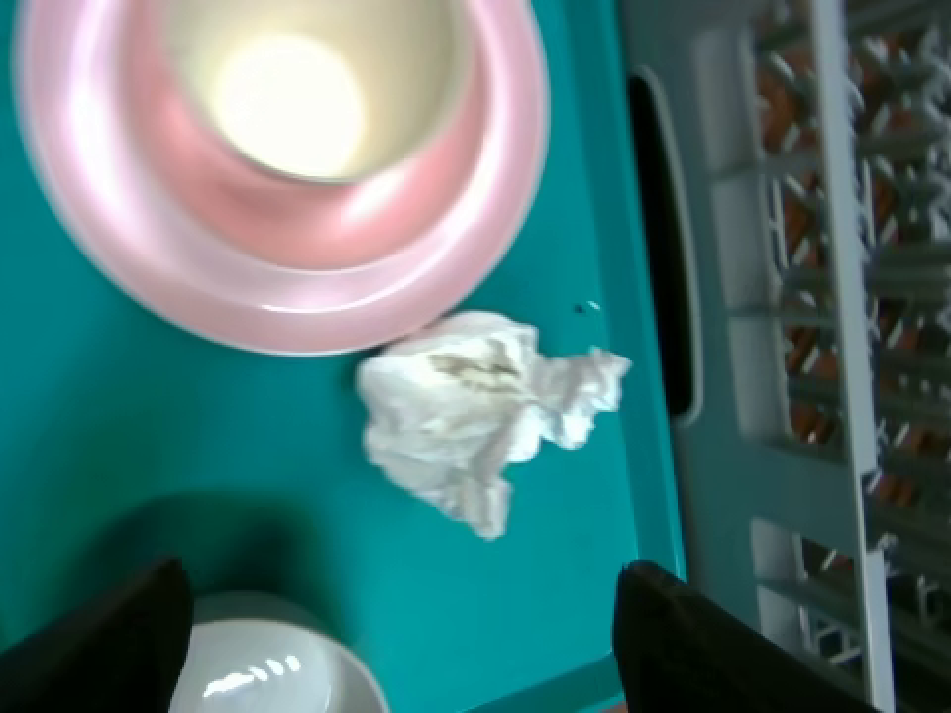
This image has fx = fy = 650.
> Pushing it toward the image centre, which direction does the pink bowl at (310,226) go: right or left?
right
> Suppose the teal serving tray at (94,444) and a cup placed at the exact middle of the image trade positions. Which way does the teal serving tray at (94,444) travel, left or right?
right
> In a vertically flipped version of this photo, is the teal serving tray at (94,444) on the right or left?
left
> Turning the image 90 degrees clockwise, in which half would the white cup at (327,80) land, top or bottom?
top
